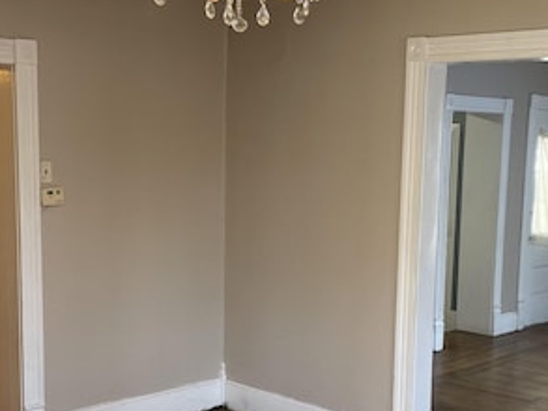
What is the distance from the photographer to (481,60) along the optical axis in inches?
164

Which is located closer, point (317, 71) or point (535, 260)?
point (317, 71)

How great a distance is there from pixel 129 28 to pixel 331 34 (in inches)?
43.7

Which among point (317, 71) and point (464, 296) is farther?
point (464, 296)

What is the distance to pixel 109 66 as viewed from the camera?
15.8 feet

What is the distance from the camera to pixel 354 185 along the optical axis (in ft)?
15.4

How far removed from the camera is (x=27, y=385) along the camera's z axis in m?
4.61

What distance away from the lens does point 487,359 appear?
269 inches

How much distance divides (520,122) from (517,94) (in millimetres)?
258

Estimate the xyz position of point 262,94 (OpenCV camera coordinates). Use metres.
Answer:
(-0.06, -0.65, 5.16)

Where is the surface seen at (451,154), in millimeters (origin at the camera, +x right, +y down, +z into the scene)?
(1663, -477, 8032)

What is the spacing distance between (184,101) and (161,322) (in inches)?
51.6

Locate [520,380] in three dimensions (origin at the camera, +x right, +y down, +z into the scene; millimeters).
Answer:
(1835, 1298, 6239)

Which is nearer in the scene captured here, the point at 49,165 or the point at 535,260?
the point at 49,165

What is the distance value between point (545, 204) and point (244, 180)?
4019 mm

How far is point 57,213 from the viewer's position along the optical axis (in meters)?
4.67

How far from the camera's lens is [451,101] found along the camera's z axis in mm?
7105

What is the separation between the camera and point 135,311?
5049 millimetres

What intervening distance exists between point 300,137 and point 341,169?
35cm

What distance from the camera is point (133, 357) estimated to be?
16.6 ft

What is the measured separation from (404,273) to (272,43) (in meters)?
1.60
